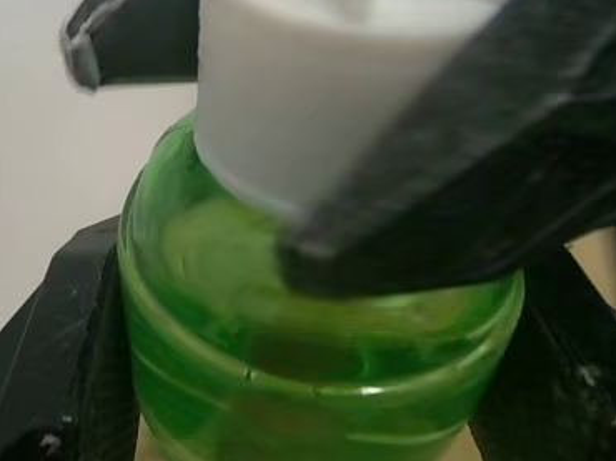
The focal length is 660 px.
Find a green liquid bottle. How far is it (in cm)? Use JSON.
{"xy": [302, 406], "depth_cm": 6.1}
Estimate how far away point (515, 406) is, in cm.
6.7
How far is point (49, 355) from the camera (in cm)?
6.1
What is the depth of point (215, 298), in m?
0.061
